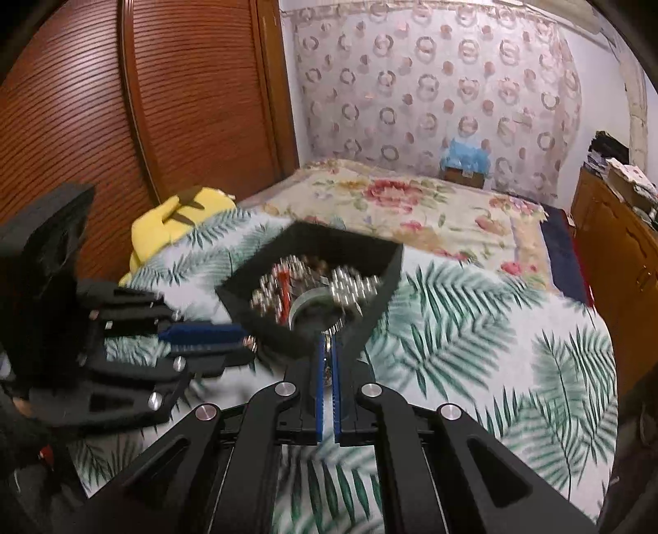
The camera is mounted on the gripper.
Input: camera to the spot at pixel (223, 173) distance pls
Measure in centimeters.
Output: roughly 102.3 centimeters
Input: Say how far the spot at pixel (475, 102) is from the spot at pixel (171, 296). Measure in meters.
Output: roughly 2.056 meters
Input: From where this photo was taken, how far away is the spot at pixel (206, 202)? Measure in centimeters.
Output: roughly 69.4 centimeters
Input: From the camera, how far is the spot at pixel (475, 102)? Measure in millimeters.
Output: roughly 1269 millimeters
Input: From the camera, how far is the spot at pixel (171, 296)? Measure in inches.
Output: roughly 11.6 inches
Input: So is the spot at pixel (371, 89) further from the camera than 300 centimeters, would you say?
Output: nope
